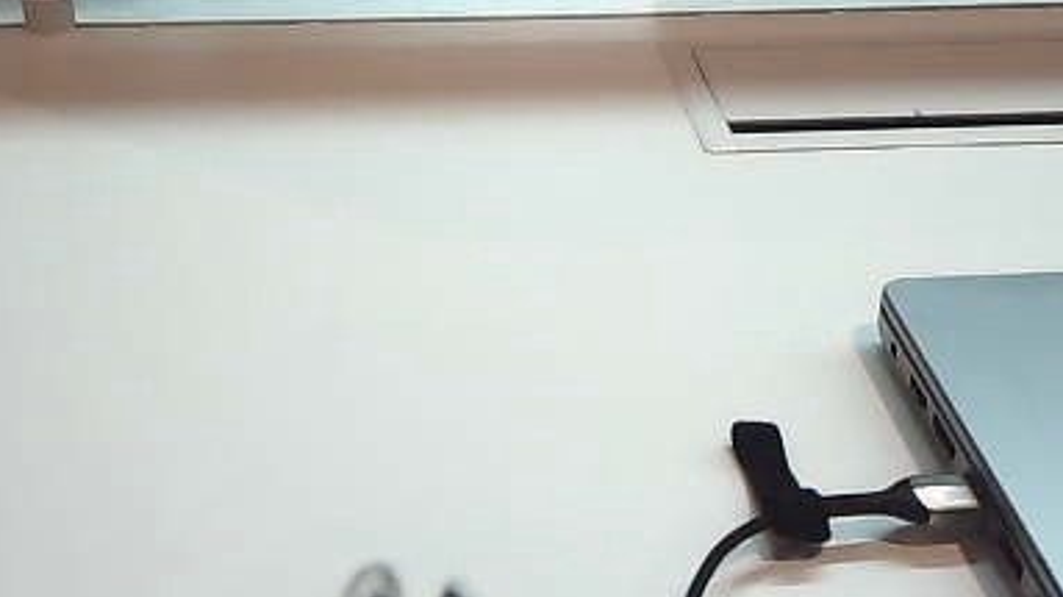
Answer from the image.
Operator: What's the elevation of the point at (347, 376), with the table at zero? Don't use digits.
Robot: Zero millimetres.
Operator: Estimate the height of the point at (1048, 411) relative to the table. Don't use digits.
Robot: Twenty-one millimetres.
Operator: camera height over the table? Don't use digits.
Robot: Two hundred thirty-eight millimetres.
